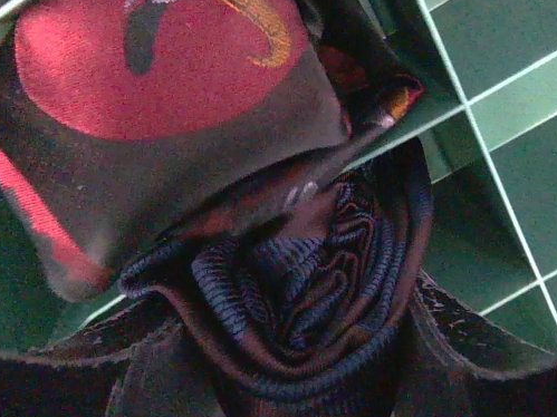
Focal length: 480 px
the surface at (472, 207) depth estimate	16.2 cm
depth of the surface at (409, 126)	10.6 cm
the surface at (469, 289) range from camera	14.4 cm
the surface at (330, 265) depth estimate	10.0 cm
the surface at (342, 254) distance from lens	10.0 cm
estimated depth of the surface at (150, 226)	9.5 cm
